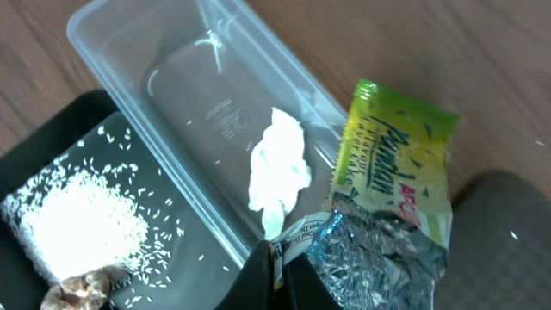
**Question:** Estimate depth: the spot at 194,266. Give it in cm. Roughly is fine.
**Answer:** 28

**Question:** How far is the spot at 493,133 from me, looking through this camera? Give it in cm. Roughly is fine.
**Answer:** 31

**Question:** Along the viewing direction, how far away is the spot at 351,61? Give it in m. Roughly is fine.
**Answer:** 0.33

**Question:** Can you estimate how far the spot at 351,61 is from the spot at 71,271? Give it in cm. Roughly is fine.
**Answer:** 38

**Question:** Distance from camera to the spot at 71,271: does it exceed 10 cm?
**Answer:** Yes

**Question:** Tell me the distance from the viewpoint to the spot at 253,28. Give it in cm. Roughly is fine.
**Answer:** 24

